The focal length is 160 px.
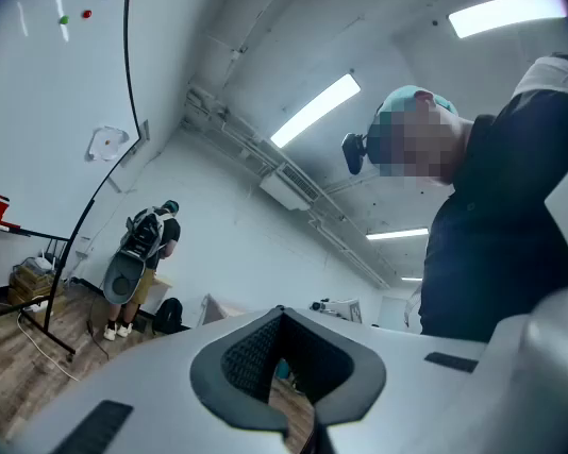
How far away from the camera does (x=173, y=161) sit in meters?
2.324

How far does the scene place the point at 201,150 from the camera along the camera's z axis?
8.657 feet

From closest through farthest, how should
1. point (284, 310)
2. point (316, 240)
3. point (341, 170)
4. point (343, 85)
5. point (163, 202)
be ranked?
point (284, 310) < point (343, 85) < point (163, 202) < point (341, 170) < point (316, 240)

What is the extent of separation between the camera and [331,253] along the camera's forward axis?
424.1 cm

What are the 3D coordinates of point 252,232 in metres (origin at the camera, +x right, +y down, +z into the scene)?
(-0.600, 0.102, 3.042)

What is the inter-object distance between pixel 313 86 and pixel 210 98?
1.470 meters

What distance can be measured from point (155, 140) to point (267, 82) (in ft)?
6.005

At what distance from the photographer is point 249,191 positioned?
312.8 cm

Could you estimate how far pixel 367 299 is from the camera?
16.951 feet

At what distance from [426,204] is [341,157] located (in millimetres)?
1944

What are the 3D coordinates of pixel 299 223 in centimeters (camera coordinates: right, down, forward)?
(36.3, -7.5, 376.3)

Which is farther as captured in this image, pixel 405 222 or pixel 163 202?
pixel 405 222

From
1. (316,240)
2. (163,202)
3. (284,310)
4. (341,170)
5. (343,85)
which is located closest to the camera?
(284,310)

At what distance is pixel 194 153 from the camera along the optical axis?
2551 mm

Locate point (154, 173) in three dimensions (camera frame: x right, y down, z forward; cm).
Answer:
(-208.2, -86.9, 211.5)

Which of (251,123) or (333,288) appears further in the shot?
(333,288)

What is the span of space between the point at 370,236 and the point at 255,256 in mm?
2549

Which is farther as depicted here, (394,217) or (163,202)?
(394,217)

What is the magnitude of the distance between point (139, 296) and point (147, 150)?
6.591ft

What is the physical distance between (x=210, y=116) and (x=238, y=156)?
0.962 meters

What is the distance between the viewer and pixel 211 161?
2.729 m

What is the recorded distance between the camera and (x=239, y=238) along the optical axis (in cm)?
286.2

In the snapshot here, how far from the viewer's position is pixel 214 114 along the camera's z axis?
2101 mm
